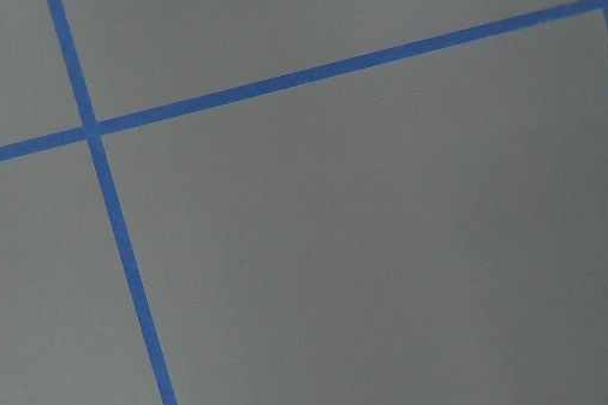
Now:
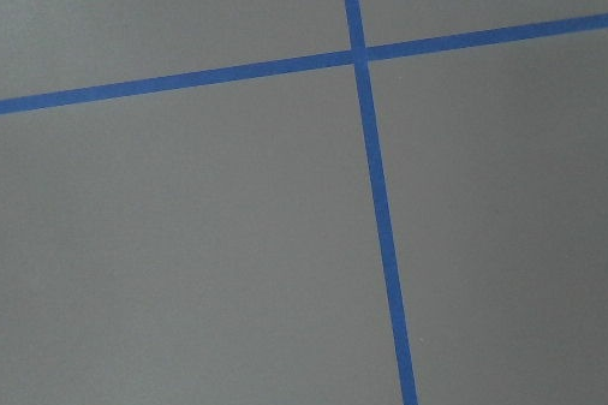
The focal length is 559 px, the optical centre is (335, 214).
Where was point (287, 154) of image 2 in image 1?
[35, 232]
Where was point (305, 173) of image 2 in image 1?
[55, 248]
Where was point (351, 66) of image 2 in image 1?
[84, 142]
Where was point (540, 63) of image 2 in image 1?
[266, 118]
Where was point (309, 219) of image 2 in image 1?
[65, 291]
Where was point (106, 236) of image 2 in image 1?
out of view
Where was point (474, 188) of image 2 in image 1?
[219, 242]
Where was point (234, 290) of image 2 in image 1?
[2, 367]
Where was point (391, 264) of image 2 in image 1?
[150, 323]
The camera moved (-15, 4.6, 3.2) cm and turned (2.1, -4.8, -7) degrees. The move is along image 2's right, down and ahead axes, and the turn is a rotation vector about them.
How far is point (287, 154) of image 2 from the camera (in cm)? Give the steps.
Same point in image 1: (35, 232)
Lens distortion: small
With the camera's turn undone = (35, 232) rotated by (-2.1, 4.8, 7) degrees = (91, 219)
Shift in x = 91 - 287 = -196 px
Pixels from centre = 91 - 335 = -244 px
Depth = (focal length · move right - pixels from centre · move ahead) / shift = (559 · (-15) - (-244) · 3.2) / (-196) = (-8385 - (-780.8)) / (-196) = -7604.2 / (-196) = 38.8 cm
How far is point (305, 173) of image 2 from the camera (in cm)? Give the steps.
Same point in image 1: (55, 248)
Lens distortion: small
With the camera's turn undone = (55, 248) rotated by (-2.1, 4.8, 7) degrees = (108, 237)
Shift in x = 108 - 305 = -197 px
Pixels from centre = 108 - 335 = -227 px
Depth = (focal length · move right - pixels from centre · move ahead) / shift = (559 · (-15) - (-227) · 3.2) / (-197) = (-8385 - (-726.4)) / (-197) = -7658.6 / (-197) = 38.9 cm
